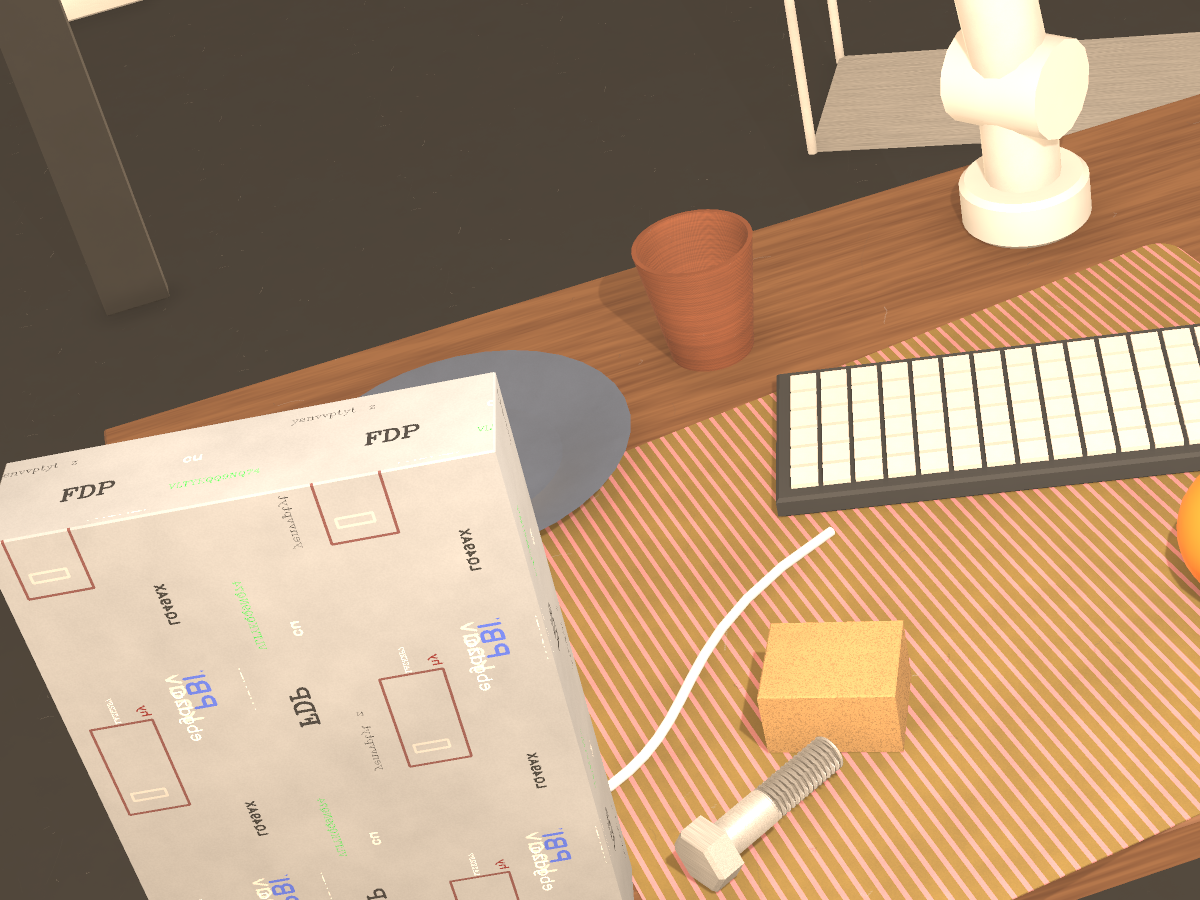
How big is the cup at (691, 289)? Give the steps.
Real size: about 10.5 cm
Endpoints: (691, 211), (693, 370)
Size in the image = sqrt((693 - 691)^2 + (370 - 211)^2) = 159 px
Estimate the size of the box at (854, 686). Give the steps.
Real size: about 7.7 cm
Endpoints: (759, 687), (909, 686)
Size in the image = sqrt((909 - 759)^2 + (687 - 686)^2) = 150 px
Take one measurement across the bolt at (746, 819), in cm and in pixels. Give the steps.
Real size: about 9.8 cm
Endpoints: (688, 871), (833, 744)
Size in the image = sqrt((833 - 688)^2 + (871 - 744)^2) = 193 px
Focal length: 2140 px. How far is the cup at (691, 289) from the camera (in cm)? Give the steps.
Distance from the camera = focal length * real size / size in the image = 2140 * 10.5 / 159 = 141.3 cm
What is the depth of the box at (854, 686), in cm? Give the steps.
Distance from the camera = focal length * real size / size in the image = 2140 * 7.7 / 150 = 109.9 cm
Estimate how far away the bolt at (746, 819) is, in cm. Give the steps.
Distance from the camera = focal length * real size / size in the image = 2140 * 9.8 / 193 = 108.7 cm
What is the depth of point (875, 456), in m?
1.260
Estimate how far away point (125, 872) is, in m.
2.032
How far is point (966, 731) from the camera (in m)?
1.091
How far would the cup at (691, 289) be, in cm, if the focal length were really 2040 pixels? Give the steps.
Distance from the camera = focal length * real size / size in the image = 2040 * 10.5 / 159 = 134.7 cm
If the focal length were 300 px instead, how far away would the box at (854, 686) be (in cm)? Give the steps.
Distance from the camera = focal length * real size / size in the image = 300 * 7.7 / 150 = 15.4 cm
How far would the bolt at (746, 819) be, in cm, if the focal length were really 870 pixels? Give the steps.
Distance from the camera = focal length * real size / size in the image = 870 * 9.8 / 193 = 44.2 cm
